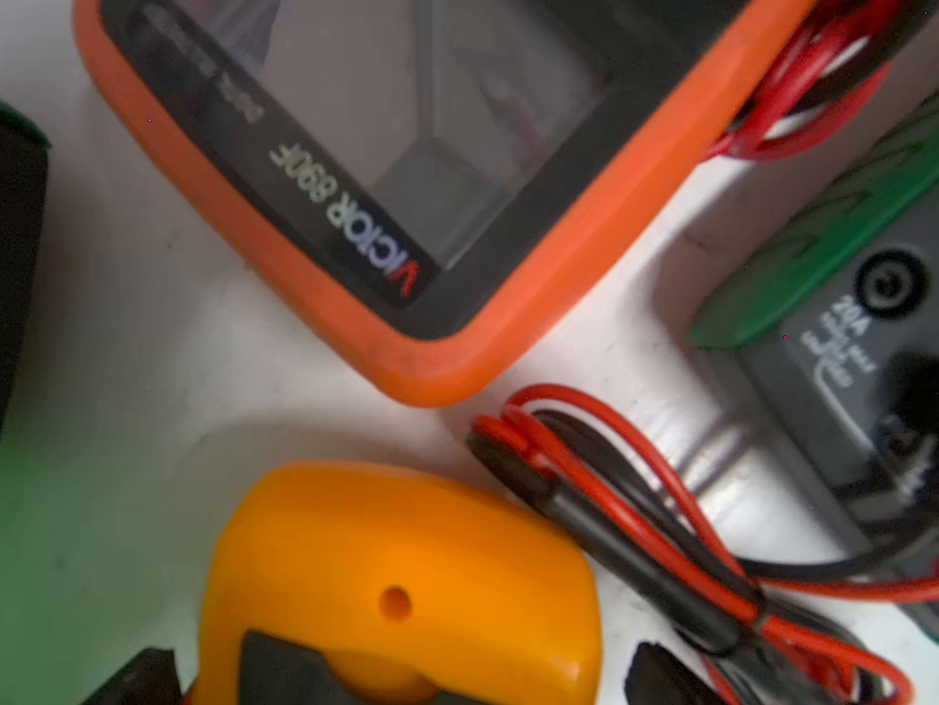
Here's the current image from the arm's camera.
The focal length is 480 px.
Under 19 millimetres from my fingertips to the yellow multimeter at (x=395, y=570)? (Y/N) N
